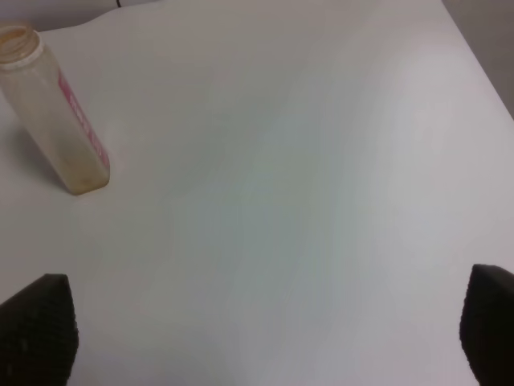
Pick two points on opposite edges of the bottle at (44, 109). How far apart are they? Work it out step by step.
True size ≈ 4.2 cm
Edge pixels: (22, 122), (73, 94)
Size in pixels = √((73 - 22)² + (122 - 94)²) = 58 px
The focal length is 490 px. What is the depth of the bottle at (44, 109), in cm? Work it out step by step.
Distance = focal length · true size / size in pixels = 490 · 4.2 / 58 = 35.5 cm
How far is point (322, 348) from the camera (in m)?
0.339
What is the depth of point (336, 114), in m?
0.480
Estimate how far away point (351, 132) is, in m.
0.463
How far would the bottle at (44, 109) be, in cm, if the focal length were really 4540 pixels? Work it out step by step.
Distance = focal length · true size / size in pixels = 4540 · 4.2 / 58 = 328.8 cm
